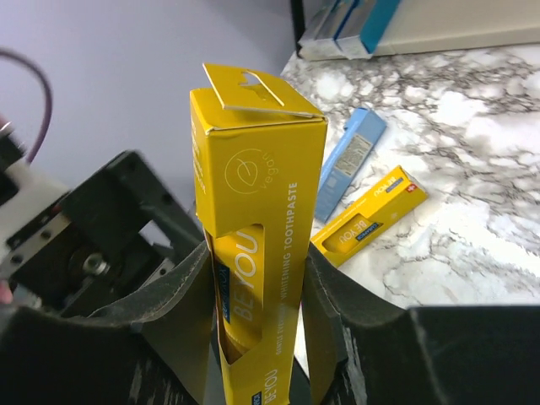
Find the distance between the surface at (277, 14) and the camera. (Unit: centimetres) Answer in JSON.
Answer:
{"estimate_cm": 72.1}
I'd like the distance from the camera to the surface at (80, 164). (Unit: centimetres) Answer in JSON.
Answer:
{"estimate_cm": 68.5}
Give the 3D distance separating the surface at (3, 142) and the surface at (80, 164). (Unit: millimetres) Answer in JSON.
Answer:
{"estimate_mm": 568}
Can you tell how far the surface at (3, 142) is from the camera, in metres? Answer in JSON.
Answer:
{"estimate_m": 0.179}
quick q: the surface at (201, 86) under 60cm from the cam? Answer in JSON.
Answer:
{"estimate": false}
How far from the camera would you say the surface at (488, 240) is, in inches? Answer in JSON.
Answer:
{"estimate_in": 12.0}
